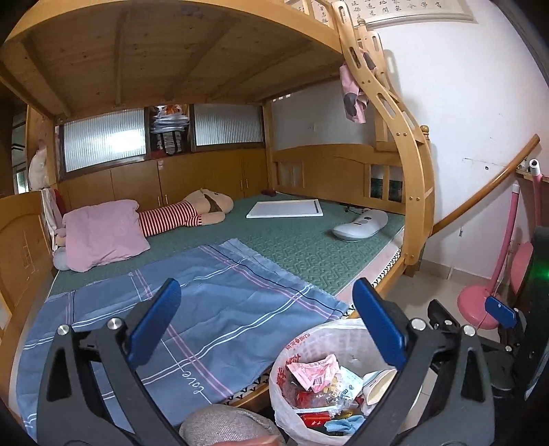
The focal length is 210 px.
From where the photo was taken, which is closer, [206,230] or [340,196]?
[206,230]

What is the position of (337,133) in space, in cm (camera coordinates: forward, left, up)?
(144.7, -54.0, 66.0)

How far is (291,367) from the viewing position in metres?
0.329

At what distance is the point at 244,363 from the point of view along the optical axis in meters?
0.366

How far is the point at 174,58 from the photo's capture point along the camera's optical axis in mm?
751

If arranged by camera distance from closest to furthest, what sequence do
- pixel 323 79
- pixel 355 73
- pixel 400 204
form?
pixel 355 73 < pixel 400 204 < pixel 323 79

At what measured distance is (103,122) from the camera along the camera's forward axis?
1.110 m

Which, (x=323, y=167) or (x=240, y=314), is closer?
(x=240, y=314)

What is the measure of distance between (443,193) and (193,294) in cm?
141.0

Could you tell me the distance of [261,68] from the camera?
38.76 inches

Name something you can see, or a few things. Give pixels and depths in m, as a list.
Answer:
- green mat [302, 247]: 0.900 m
- blue sheet [206, 309]: 0.549 m
- bin [309, 343]: 0.387 m
- striped plush doll [185, 213]: 1.287 m
- pink pillow [100, 233]: 0.853 m
- white board [285, 209]: 1.480 m

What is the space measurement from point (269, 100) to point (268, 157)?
592mm

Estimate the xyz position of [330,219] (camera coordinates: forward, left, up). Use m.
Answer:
(1.222, -0.380, 0.006)

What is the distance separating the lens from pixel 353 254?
79.1cm

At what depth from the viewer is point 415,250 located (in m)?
0.720

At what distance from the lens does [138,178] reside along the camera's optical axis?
135.3 centimetres

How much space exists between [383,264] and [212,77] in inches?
56.24

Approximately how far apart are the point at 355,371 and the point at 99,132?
1953 mm
